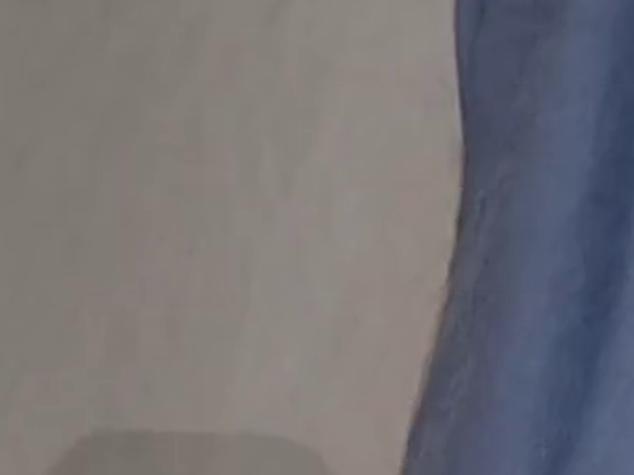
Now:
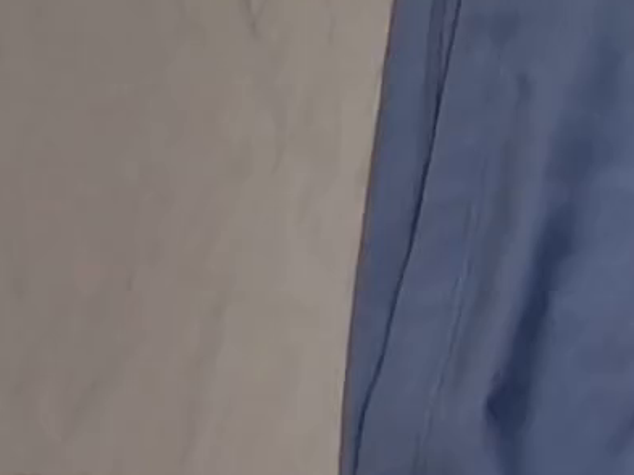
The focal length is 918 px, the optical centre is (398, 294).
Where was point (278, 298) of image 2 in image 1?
out of view
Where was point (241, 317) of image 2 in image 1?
out of view
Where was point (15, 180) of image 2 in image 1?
out of view
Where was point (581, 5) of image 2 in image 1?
out of view
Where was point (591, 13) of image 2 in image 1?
out of view
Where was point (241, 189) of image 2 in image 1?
out of view
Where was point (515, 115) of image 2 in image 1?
out of view
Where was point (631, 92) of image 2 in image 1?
out of view
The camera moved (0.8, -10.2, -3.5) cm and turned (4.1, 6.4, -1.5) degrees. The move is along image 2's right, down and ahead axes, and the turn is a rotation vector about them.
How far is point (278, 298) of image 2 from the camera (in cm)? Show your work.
Same point in image 1: out of view, so can't triangulate
Estimated depth ≈ 27.8 cm
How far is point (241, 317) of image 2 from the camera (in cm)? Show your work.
Same point in image 1: out of view, so can't triangulate
Estimated depth ≈ 27.2 cm
